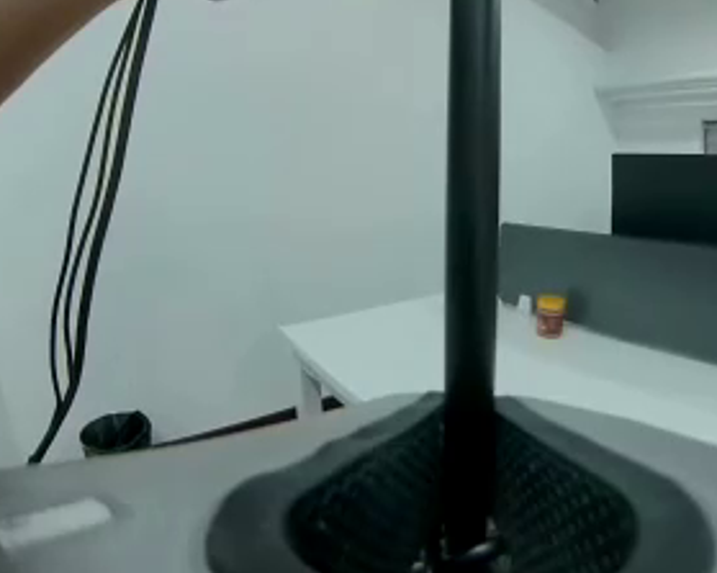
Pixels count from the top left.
Q: Distance from pixel (345, 176) to pixel (687, 75)?
a: 2.01m
b: 2.95m
A: b
Q: Is the camera closer to pixel (345, 176) than to pixel (109, 309)?
a: No
b: Yes
A: a
Q: I want to know how far pixel (623, 145) is from the camera.
a: 5.61m
b: 3.09m
A: b
Q: Judging by depth only, is pixel (687, 75) nearer to the viewer than pixel (355, 204)?
a: No
b: Yes
A: a
Q: Can you tell how far pixel (309, 301) is from the camera?
a: 3.74m
b: 0.37m
c: 0.81m
d: 1.74m
A: d
